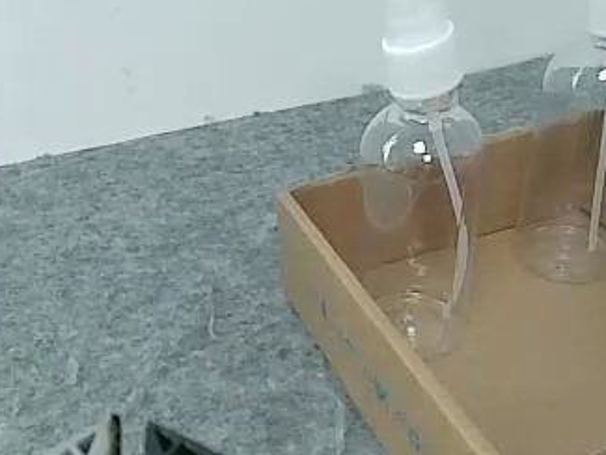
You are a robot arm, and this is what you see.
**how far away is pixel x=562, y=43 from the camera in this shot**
54.3 cm

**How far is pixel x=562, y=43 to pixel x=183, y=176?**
25.1 cm

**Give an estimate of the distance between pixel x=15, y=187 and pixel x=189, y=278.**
13.4 cm

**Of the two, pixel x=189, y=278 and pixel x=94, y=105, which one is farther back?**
pixel x=94, y=105

